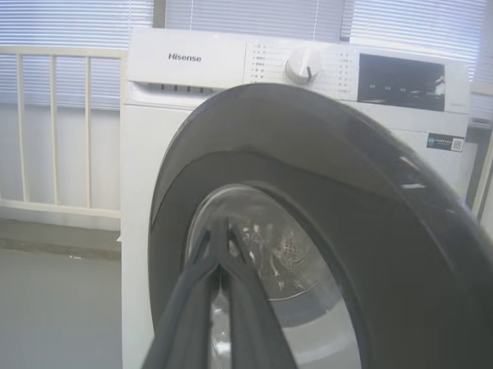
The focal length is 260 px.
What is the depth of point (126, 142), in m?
0.43
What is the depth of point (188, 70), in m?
0.41
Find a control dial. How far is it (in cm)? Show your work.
Pixel: (303, 63)
Edge pixels: (285, 66), (321, 66)
Size in pixels = 321 − 285 = 36 px
Actual size ≈ 5.4 cm
Distance from the camera = focal length × actual size ÷ size in pixels = 260 × 5.4 ÷ 36 = 39.0 cm
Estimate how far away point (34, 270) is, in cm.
101.0
